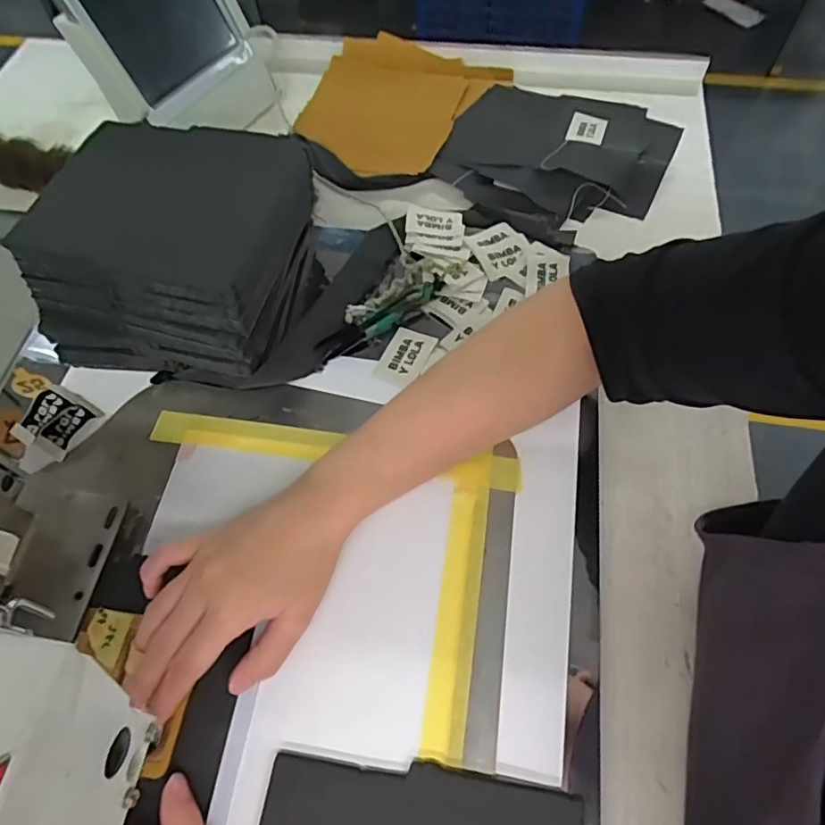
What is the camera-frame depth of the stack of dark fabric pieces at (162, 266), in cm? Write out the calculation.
Opposite edges: (5, 246), (313, 246)
Physical span across the line of sight ≈ 23.2 cm
Span in pixels = 313 − 5 = 308 px
Focal length ≈ 570 px
Distance from the camera = focal length × physical span ÷ span in pixels = 570 × 23.2 ÷ 308 = 42.9 cm
